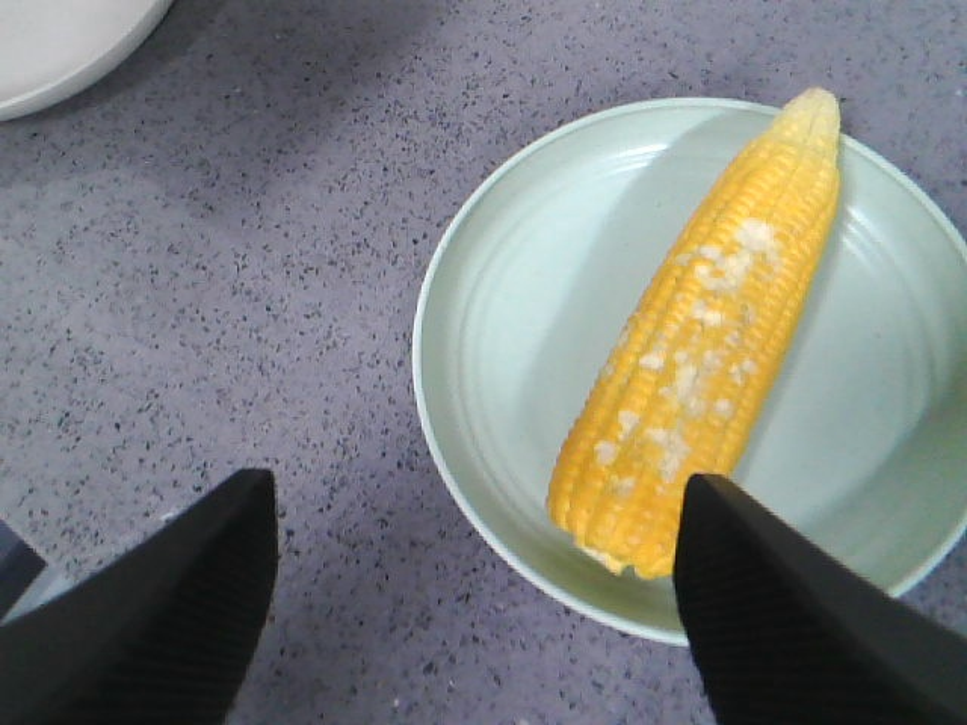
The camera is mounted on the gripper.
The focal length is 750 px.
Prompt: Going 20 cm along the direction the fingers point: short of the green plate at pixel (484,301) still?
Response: No

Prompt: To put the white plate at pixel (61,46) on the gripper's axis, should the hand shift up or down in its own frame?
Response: Up

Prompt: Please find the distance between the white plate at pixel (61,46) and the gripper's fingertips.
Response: 33.3 cm

